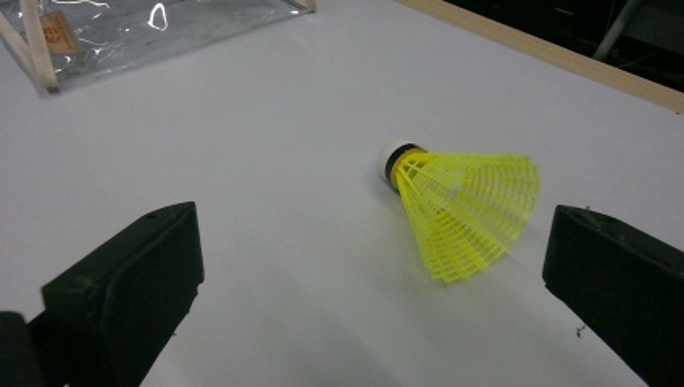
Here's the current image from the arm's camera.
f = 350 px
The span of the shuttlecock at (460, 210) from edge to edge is 60 mm.
